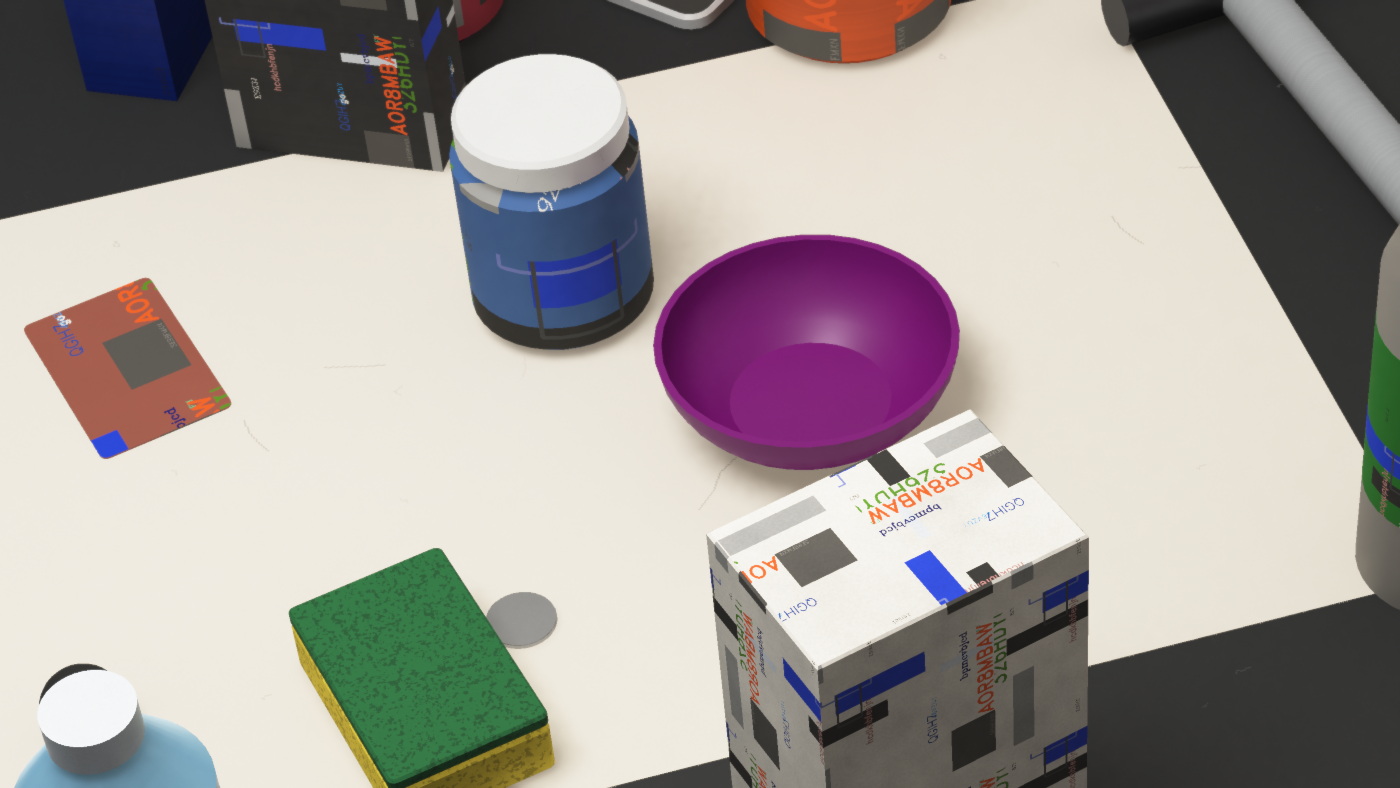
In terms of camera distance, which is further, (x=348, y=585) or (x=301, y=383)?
(x=301, y=383)

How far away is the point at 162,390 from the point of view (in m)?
1.333

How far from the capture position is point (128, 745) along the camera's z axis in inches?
41.02

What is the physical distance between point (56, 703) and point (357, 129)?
417 mm

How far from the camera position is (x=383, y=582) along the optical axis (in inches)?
47.85

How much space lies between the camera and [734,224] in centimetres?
137.8

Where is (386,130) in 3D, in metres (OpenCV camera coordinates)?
(-0.126, -0.106, 1.403)

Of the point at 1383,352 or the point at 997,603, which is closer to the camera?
the point at 997,603

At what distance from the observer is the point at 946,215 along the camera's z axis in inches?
54.03

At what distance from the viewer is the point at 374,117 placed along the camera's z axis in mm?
1400

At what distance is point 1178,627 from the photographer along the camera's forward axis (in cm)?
121.3

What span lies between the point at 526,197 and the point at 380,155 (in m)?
0.155

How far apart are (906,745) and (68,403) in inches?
16.97

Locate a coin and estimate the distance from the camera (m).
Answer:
[522,619], 1.235 m

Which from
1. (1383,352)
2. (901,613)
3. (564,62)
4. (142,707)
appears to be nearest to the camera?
(901,613)

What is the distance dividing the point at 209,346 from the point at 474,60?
192 mm

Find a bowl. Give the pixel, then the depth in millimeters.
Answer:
(807, 350), 1318 millimeters

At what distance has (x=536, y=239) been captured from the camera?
1.286 meters

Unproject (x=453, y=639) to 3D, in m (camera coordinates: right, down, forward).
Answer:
(-0.085, 0.084, 1.194)
